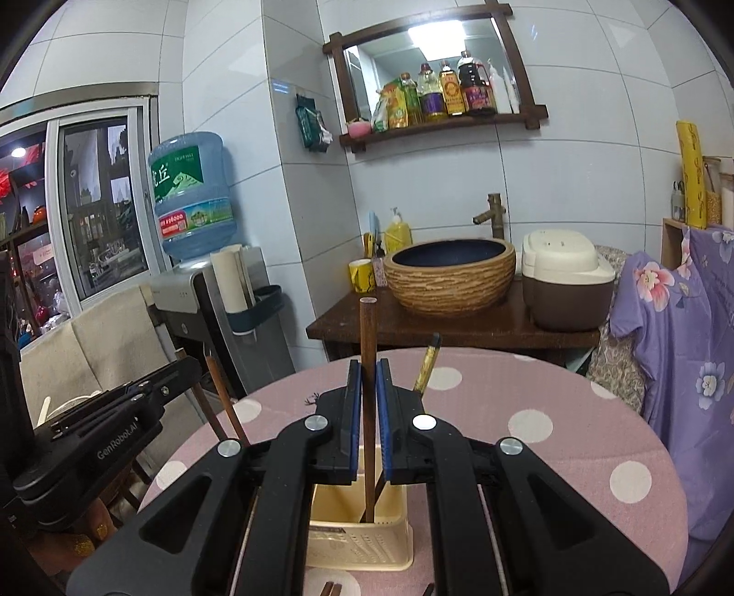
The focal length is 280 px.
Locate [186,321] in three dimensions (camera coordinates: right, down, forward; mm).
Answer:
(-544, 74, 720)

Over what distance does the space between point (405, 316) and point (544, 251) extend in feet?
1.334

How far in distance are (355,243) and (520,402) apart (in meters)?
0.861

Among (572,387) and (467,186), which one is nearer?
(572,387)

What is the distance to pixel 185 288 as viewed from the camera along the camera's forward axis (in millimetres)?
644

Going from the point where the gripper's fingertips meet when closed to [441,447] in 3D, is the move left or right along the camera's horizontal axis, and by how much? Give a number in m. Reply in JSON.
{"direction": "right", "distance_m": 0.019}

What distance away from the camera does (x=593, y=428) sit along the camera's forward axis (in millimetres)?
274

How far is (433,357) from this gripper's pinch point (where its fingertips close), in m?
0.067

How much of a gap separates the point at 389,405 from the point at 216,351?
2.513 ft

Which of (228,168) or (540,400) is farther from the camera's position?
(228,168)

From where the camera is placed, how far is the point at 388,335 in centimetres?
69.8

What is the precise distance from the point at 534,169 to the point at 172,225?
1170 millimetres

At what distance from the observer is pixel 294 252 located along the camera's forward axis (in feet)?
2.679

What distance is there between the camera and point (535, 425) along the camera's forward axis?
32.5cm

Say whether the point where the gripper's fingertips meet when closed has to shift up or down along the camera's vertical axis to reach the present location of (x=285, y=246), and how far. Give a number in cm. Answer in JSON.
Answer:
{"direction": "up", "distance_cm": 18.8}

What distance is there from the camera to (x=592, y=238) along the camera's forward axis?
30.28 inches

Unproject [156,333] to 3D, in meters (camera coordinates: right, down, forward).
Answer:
(-0.753, 0.132, 0.793)

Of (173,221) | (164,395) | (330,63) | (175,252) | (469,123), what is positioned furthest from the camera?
(330,63)

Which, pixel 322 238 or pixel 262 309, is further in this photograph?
pixel 322 238

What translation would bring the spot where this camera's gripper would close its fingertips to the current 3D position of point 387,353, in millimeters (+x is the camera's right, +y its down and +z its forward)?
(42, 87, 474)

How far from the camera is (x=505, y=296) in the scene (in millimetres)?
746

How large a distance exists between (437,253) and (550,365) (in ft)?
1.853

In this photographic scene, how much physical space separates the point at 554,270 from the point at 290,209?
69.2 cm

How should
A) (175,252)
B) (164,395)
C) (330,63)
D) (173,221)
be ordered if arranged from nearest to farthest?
(164,395) → (173,221) → (175,252) → (330,63)

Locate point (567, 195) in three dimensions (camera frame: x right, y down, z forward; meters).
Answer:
(0.700, -0.355, 0.759)

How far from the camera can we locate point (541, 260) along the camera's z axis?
49.1 centimetres

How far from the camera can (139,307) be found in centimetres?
73.9
